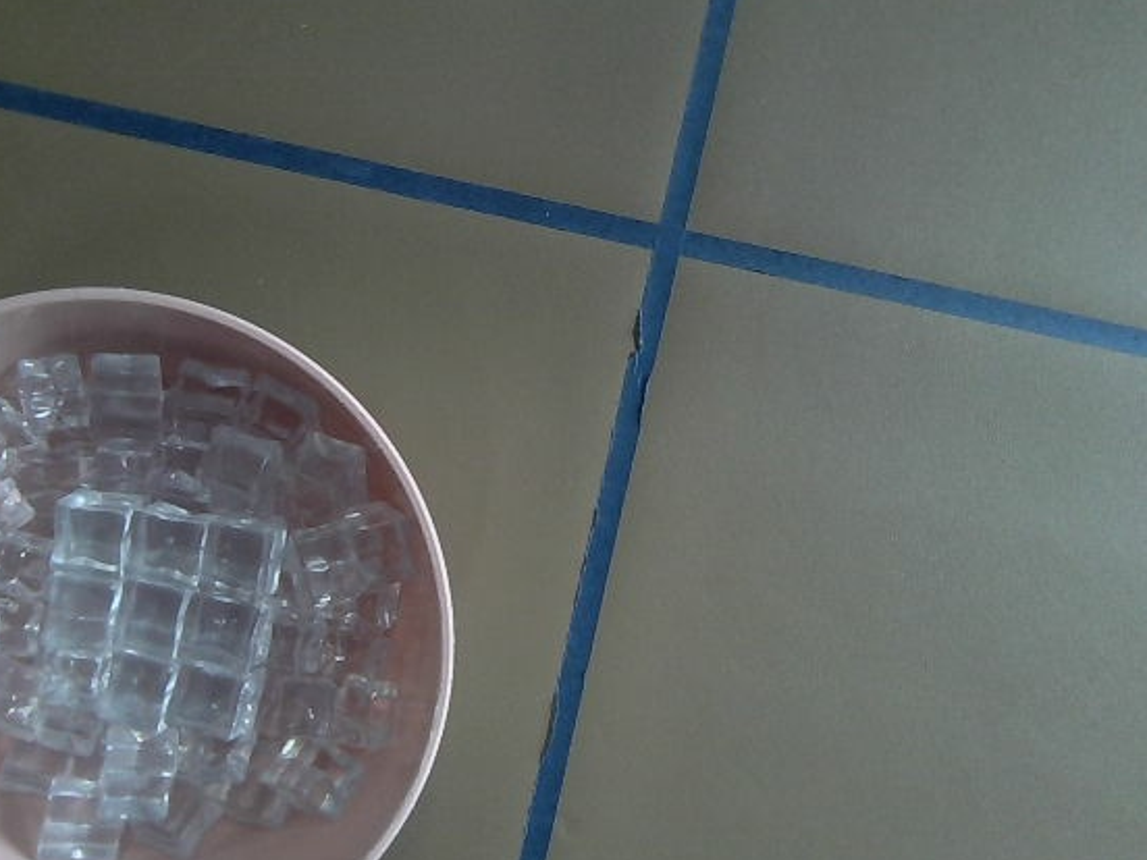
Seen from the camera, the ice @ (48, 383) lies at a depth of 31 centimetres.
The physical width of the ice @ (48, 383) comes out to 2 centimetres.
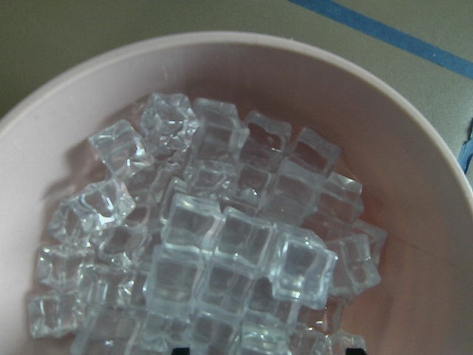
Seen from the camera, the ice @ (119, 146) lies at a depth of 15 centimetres.
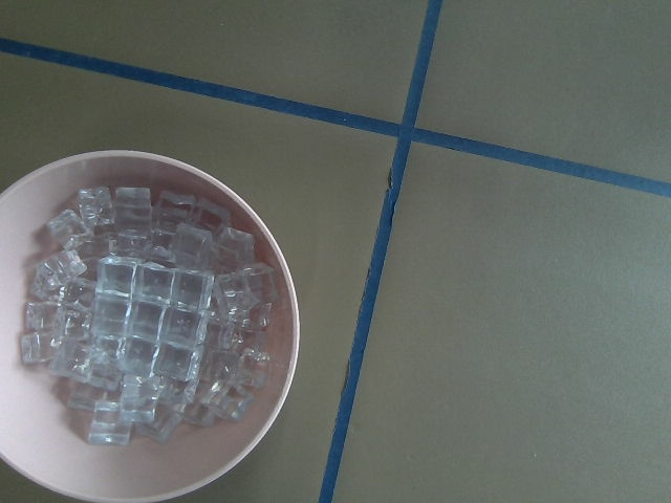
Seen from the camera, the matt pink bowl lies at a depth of 30 centimetres.
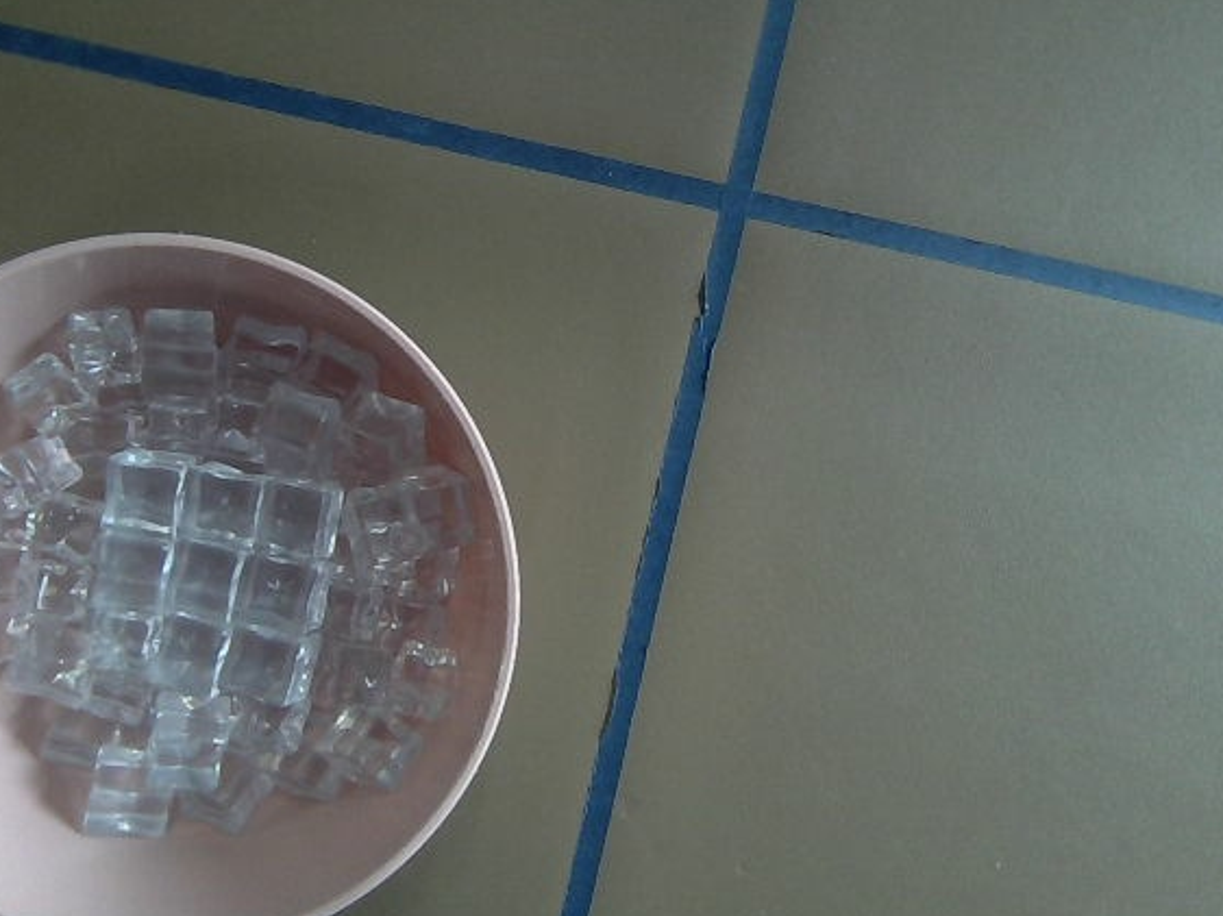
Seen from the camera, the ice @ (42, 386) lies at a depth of 32 centimetres.
